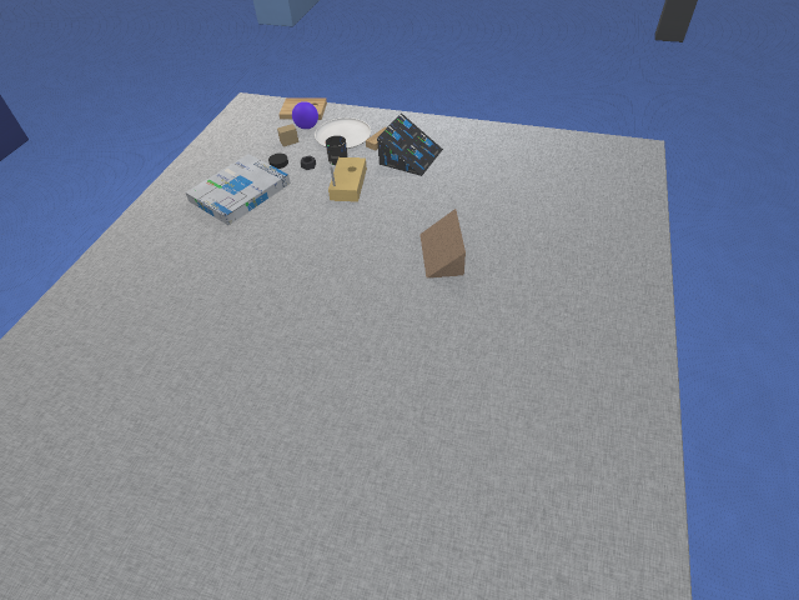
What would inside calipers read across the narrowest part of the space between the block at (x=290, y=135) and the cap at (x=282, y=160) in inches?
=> 2
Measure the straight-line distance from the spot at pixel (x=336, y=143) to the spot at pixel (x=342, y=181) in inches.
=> 6
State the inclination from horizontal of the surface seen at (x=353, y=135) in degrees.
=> 0
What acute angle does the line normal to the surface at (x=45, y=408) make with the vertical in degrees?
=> 0
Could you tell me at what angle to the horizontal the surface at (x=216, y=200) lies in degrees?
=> 1
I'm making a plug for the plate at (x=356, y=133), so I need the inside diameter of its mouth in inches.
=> 5
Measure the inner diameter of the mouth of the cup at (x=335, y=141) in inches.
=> 2
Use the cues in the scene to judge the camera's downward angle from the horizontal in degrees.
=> 49
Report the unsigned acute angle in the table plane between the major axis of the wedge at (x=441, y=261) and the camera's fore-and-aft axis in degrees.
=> 1
